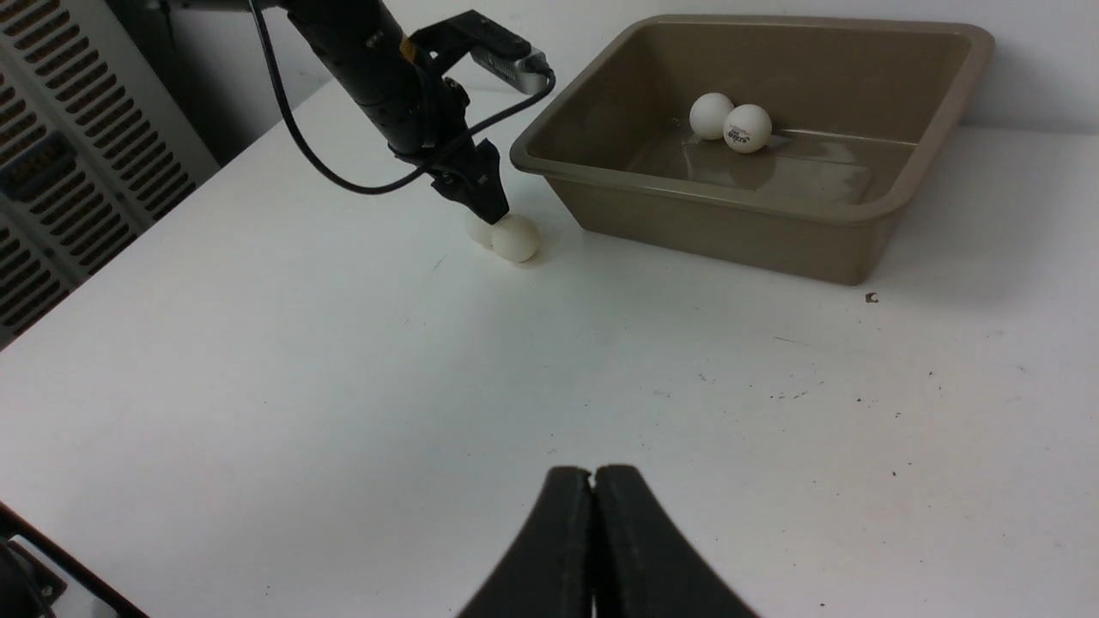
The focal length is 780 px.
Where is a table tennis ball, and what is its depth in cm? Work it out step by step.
Pixel: (711, 108)
Endpoints: (700, 136), (719, 93)
Apparent size = sqrt((719 - 700)^2 + (136 - 93)^2) = 47 px
Real size ≈ 4.0 cm
Depth = focal length * real size / apparent size = 780 * 4.0 / 47 = 66.4 cm
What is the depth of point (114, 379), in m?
0.708
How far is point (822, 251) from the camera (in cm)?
51.7
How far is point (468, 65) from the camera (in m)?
0.902
